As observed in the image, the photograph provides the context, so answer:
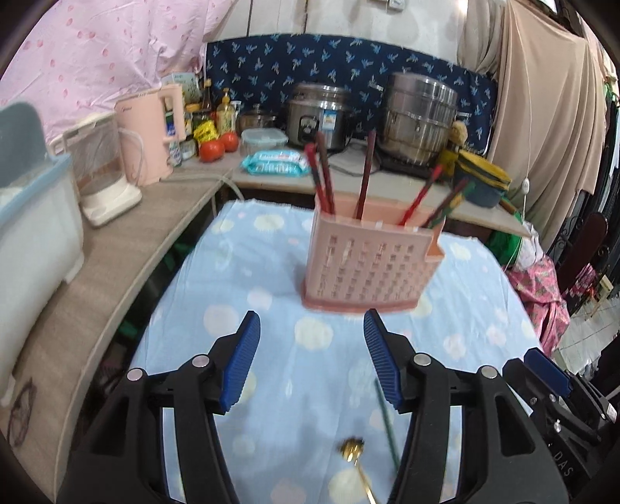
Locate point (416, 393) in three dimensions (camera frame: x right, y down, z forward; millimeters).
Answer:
(34, 46, 62)

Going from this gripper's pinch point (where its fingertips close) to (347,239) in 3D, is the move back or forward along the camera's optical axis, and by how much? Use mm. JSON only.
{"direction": "forward", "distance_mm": 124}

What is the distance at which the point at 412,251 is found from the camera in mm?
268

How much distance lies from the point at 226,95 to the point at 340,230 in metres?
0.901

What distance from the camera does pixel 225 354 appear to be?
0.079 metres

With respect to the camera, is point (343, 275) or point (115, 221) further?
point (115, 221)

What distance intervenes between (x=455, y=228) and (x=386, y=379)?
32.70 inches

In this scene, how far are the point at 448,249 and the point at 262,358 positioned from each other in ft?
1.514

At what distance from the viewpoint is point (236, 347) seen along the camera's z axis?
0.084m

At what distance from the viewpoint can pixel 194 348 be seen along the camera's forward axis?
25.1cm

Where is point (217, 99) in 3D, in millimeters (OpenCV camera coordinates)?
(-409, -670, 834)

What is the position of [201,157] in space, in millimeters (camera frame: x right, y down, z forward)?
(-352, -303, 672)

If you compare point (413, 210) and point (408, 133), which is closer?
point (413, 210)

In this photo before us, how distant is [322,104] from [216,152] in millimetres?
395

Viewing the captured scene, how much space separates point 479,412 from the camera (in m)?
0.047

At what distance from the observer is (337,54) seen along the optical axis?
0.777 m

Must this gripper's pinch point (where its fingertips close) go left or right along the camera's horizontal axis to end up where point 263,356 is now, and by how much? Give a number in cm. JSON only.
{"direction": "left", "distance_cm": 5.6}

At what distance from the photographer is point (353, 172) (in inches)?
28.18

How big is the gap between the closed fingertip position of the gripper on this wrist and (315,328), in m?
0.182

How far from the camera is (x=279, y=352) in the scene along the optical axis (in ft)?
0.879

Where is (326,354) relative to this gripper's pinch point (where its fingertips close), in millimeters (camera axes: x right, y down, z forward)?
(20, 91, 143)

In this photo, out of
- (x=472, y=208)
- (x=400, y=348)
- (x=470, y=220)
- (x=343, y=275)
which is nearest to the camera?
(x=400, y=348)

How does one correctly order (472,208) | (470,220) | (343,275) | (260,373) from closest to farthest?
(260,373) < (343,275) < (470,220) < (472,208)

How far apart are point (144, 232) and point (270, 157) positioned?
40.2 centimetres

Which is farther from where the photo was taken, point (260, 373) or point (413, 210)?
point (413, 210)

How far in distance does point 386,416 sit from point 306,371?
110mm

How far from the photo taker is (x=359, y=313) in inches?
12.90
